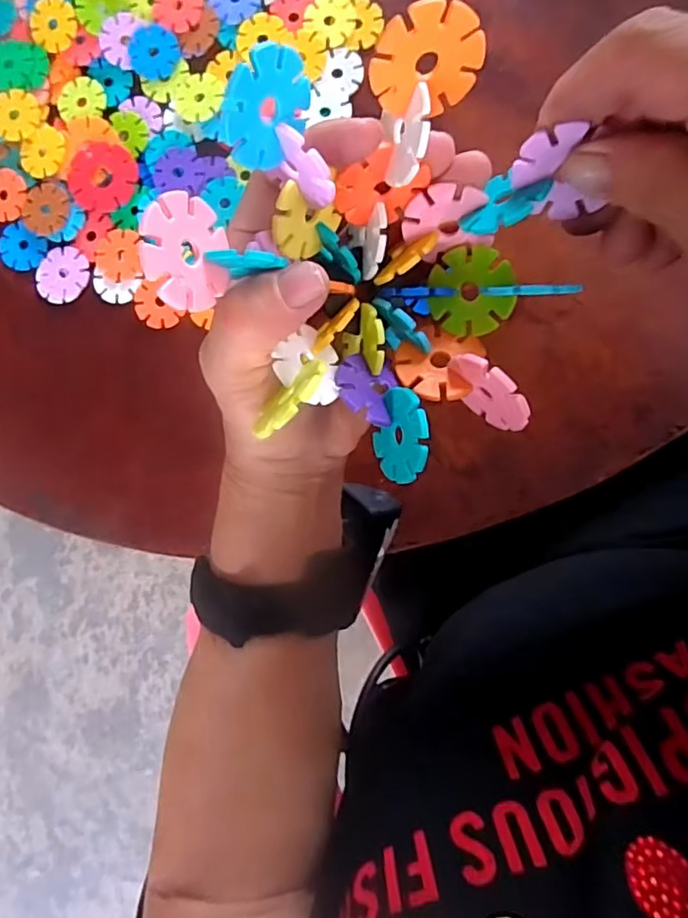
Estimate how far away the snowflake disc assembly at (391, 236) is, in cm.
18.1
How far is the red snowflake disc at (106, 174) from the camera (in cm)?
35.6
